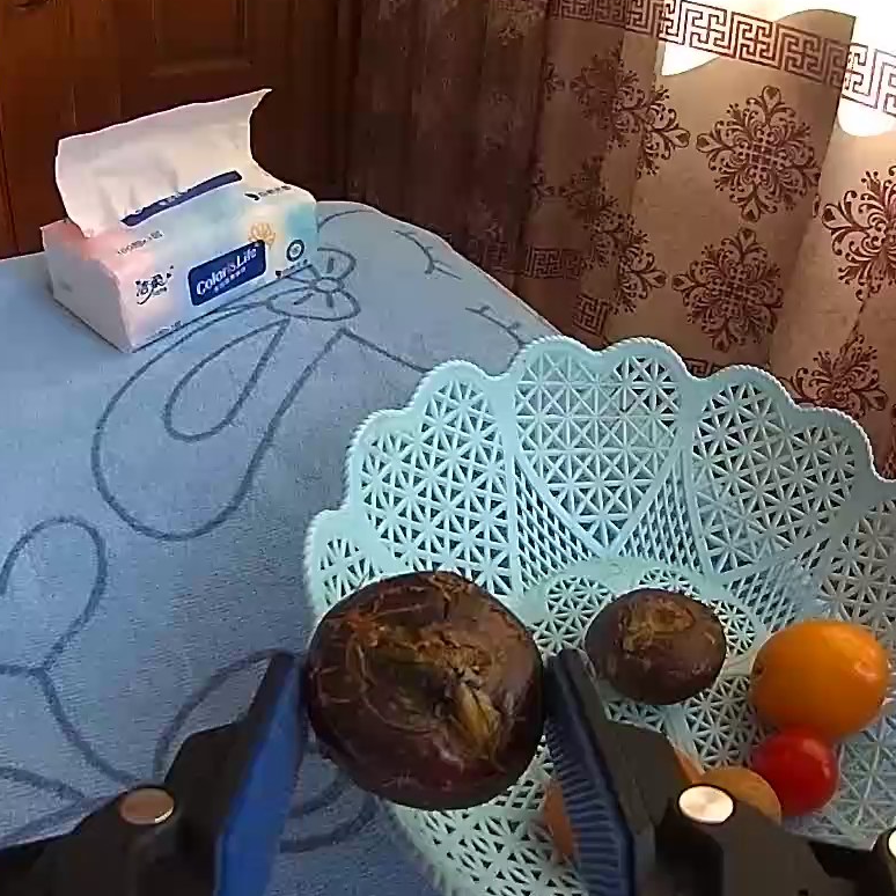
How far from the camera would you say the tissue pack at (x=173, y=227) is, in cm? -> about 31.2 cm
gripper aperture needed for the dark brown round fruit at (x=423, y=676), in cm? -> about 3.9 cm
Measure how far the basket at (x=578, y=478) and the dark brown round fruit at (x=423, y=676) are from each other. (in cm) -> about 15.5 cm
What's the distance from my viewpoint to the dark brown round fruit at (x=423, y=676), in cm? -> about 10.8 cm
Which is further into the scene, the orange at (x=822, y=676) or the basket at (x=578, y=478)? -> the basket
